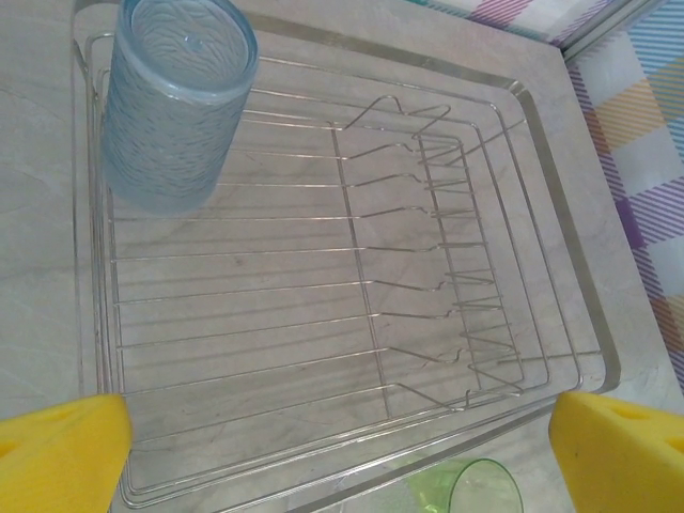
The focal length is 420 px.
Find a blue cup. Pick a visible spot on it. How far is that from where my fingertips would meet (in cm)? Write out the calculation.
Where the fingertips would meet: pixel (339, 416), depth ~ 9.3 cm
Blue cup: pixel (186, 53), depth ~ 19.6 cm
Forward = object depth - fingertip depth = 19.6 - 9.3 = 10.3 cm
Right of the fingertips ~ -7.1 cm
Down from the fingertips ~ -13.1 cm
Distance = sqrt(forward**2 + right**2 + down**2) = sqrt(10.3**2 + (-7.1)**2 + (-13.1)**2) = 18.1 cm
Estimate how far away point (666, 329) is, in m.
0.678
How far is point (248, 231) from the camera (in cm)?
36.2
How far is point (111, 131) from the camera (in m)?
0.241
